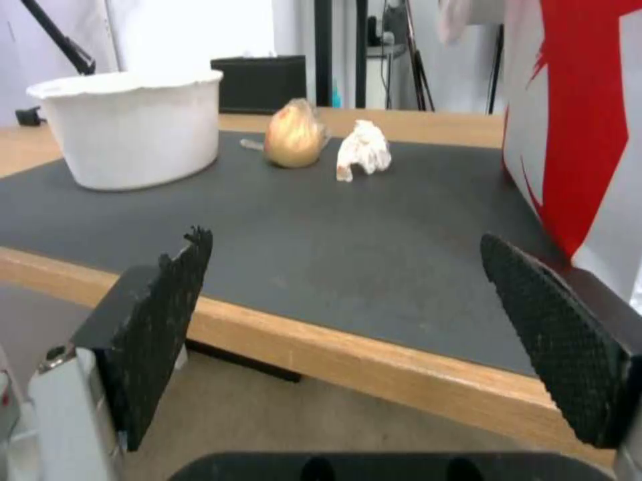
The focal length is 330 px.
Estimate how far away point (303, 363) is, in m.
0.220
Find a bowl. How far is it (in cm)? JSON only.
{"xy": [130, 131], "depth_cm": 37.9}
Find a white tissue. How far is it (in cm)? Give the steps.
Location: (364, 147)
Edges: (338, 156), (386, 140)
Apparent size = sqrt((386 - 338)**2 + (156 - 140)**2) = 51 px
Real size ~ 6.7 cm
Depth = focal length * real size / apparent size = 330 * 6.7 / 51 = 43.4 cm
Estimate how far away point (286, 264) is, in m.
0.283
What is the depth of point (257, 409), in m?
1.159
